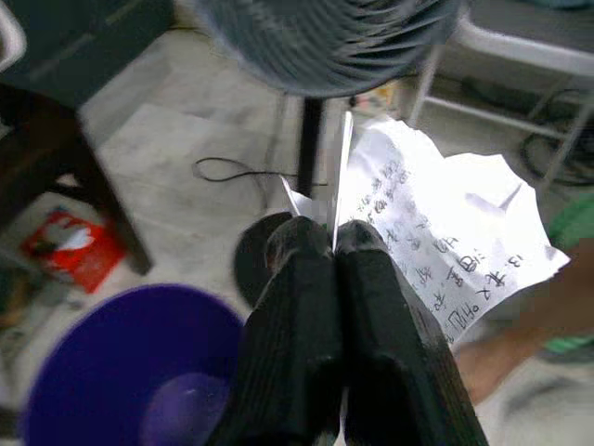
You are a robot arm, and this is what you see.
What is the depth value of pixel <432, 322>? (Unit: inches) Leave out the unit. 2.6
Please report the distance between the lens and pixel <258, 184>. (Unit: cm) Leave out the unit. 101.6
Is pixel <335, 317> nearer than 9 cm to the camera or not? yes
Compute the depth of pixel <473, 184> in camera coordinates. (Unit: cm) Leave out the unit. 12.2
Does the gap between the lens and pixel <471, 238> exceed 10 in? no
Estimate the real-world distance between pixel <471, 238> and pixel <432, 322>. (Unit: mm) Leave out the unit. 58
